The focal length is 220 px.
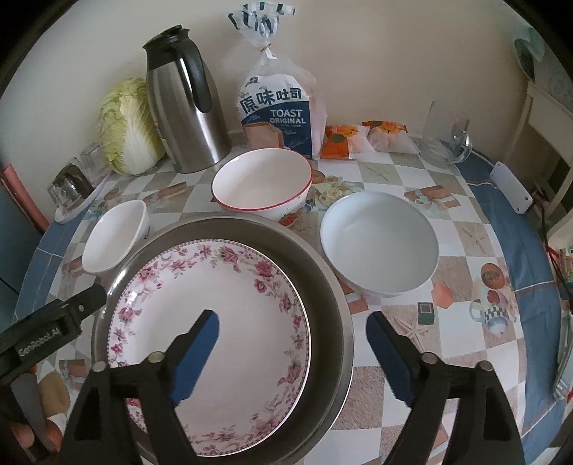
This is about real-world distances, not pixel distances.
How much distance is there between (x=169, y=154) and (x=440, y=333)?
48.8 cm

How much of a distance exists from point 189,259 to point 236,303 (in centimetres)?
6.3

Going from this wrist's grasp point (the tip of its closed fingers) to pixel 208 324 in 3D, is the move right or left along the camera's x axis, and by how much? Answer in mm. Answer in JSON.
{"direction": "left", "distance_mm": 39}

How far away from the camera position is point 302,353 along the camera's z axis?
13.5cm

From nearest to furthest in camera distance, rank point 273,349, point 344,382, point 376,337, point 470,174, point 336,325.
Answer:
point 376,337, point 344,382, point 336,325, point 273,349, point 470,174

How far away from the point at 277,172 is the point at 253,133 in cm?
10.5

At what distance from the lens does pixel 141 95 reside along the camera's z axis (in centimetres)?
25.6

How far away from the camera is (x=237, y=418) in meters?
0.125

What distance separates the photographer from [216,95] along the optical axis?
0.302m

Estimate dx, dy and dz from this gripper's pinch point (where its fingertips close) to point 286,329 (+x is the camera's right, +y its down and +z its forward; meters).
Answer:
(-0.004, 0.022, 0.029)

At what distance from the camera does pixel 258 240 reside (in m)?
0.195

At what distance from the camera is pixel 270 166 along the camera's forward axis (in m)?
0.268

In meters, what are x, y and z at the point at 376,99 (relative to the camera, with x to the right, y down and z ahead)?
(0.179, -0.318, 0.354)

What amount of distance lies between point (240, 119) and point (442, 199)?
13.37 inches

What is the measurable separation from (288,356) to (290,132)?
30.0 cm

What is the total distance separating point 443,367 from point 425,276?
121mm

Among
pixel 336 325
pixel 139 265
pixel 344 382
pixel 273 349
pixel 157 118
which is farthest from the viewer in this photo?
pixel 157 118

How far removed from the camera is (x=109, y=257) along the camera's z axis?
24.1 cm

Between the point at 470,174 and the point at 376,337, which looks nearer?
the point at 376,337

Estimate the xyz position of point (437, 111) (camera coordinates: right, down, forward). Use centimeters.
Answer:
(26.6, -25.4, 26.8)

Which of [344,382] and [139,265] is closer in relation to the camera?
[344,382]

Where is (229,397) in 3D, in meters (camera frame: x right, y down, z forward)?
(-0.048, 0.117, 0.143)

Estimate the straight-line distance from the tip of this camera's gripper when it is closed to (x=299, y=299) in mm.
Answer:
22

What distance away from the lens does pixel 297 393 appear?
0.378 ft

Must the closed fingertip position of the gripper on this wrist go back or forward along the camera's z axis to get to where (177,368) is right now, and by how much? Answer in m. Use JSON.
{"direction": "back", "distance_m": 0.067}

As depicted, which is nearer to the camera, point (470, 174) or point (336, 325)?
point (336, 325)

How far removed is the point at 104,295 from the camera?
0.434ft
